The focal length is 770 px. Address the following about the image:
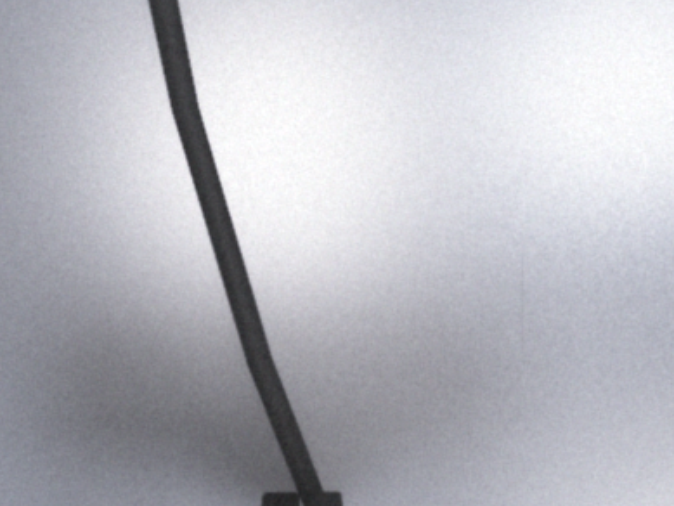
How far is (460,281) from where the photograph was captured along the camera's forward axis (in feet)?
0.43

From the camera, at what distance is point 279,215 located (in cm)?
12.7

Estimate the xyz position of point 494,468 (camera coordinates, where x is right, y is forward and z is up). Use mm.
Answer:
(29, 140, -40)

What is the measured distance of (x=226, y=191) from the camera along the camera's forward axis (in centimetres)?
12.5

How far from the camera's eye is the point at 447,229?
13.0 cm

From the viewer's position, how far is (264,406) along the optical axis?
0.427 feet

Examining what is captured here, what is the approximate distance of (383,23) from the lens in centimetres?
12.2

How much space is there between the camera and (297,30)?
121mm

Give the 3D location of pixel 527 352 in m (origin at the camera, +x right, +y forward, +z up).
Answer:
(0.034, 0.136, -0.018)

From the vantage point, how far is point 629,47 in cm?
12.7

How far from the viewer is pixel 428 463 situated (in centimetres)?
13.8
